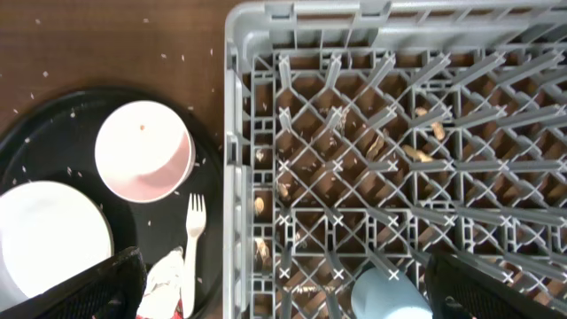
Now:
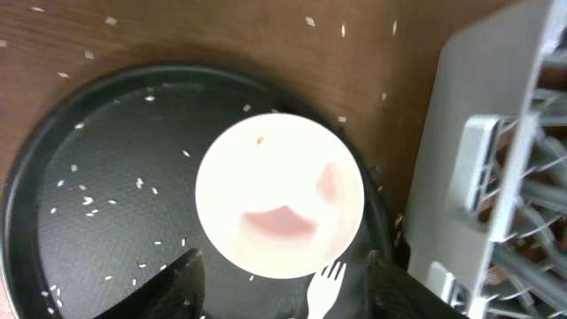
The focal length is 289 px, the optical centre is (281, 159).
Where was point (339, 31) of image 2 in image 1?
[181, 58]
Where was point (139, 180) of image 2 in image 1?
[68, 168]
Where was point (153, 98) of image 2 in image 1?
[75, 115]
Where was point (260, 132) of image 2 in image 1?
[134, 119]
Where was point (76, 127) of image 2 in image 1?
[26, 140]
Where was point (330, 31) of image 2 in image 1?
[176, 59]
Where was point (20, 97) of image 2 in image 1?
out of view
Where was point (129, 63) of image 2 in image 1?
[59, 97]
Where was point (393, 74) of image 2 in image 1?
[216, 77]
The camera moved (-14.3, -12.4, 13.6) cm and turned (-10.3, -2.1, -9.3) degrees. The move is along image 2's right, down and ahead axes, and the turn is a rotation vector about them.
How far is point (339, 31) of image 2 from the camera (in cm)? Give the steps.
Same point in image 1: (181, 58)
Lens distortion: small
Corrected for the turn = (181, 58) rotated by (10.3, 2.1, 9.3) degrees = (208, -19)
Parallax in x = 208 - 339 = -131 px
Pixels from centre = 208 - 281 = -73 px
Depth = (focal length * move right - pixels from centre * move ahead) / parallax = (289 * (-14.3) - (-73) * 13.6) / (-131) = (-4132.7 - (-992.8)) / (-131) = -3139.9 / (-131) = 24.0 cm
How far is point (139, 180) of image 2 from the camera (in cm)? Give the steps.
Same point in image 1: (68, 168)
Lens distortion: small
Corrected for the turn = (68, 168) rotated by (10.3, 2.1, 9.3) degrees = (85, 83)
Parallax in y = 83 - 180 = -97 px
Pixels from centre = 83 - 159 = -76 px
Depth = (focal length * move down - pixels from centre * move ahead) / parallax = (289 * (-12.4) - (-76) * 13.6) / (-97) = (-3583.6 - (-1033.6)) / (-97) = -2550 / (-97) = 26.3 cm
